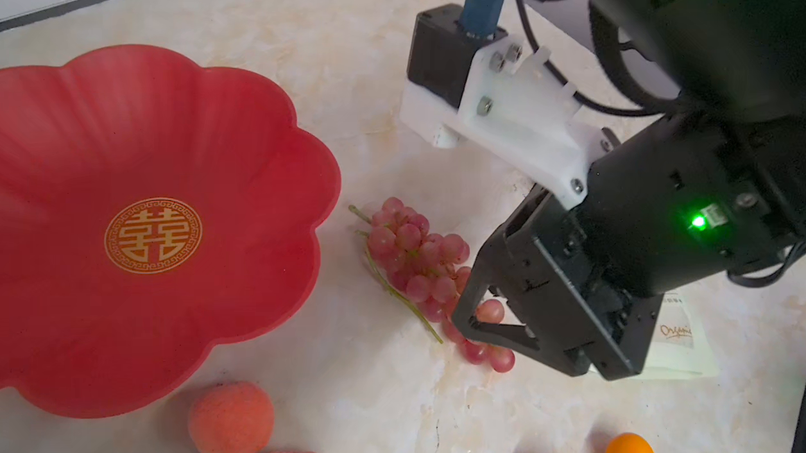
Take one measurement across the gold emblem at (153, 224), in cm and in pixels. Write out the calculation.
True size ≈ 5.6 cm
Edge pixels: (153, 198), (153, 273)
Size in the image = 273 - 198 = 75 px
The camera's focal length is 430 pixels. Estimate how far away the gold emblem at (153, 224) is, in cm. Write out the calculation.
Distance from the camera = focal length * true size / size in the image = 430 * 5.6 / 75 = 32.1 cm
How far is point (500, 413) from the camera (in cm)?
30.6
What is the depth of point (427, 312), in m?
0.313
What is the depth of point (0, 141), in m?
0.279
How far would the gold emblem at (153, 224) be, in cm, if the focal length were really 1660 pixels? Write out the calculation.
Distance from the camera = focal length * true size / size in the image = 1660 * 5.6 / 75 = 123.9 cm
